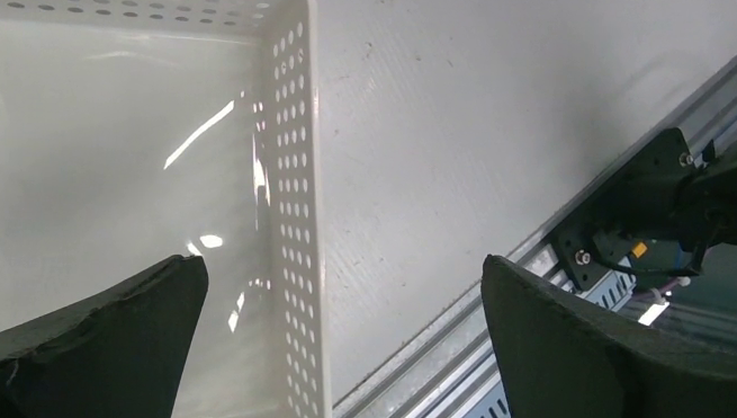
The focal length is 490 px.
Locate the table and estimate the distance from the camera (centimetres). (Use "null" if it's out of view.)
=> (502,78), 42.4 cm
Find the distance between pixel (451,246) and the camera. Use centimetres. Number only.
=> 41.1
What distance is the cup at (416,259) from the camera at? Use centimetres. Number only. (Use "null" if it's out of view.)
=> null
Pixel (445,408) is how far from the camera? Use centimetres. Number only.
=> 41.6
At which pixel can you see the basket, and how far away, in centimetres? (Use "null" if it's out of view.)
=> (294,145), 29.5 cm
